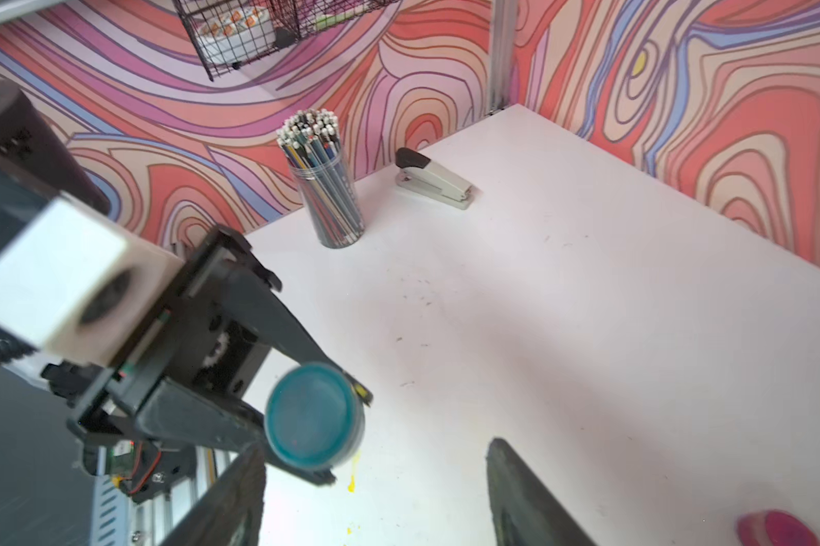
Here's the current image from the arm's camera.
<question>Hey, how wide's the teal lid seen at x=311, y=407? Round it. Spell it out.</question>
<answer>Three centimetres</answer>
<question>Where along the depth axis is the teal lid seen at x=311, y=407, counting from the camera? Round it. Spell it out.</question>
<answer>Twelve centimetres</answer>
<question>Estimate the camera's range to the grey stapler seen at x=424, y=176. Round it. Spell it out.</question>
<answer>Fifty-nine centimetres</answer>
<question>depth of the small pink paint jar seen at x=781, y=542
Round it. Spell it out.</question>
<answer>Twenty-five centimetres</answer>
